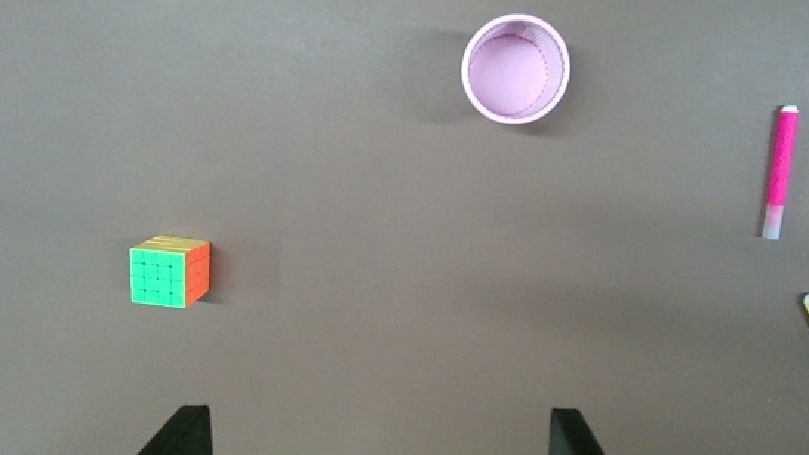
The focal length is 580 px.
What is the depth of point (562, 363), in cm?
63.3
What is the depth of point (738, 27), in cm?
54.6
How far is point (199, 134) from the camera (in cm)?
61.7
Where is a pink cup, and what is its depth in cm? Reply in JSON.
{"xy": [516, 65], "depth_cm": 56.9}
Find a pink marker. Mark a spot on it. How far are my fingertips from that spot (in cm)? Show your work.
Where the fingertips would meet: at (380, 444), depth ~ 16.4 cm
Pink marker: at (788, 116), depth ~ 55.0 cm
Ahead = object depth - fingertip depth = 55.0 - 16.4 = 38.6 cm
Right of the fingertips ~ 37.0 cm
Down from the fingertips ~ -16.9 cm
Straight-line distance = sqrt(ahead**2 + right**2 + down**2) = sqrt(38.6**2 + 37.0**2 + (-16.9)**2) = 56.1 cm
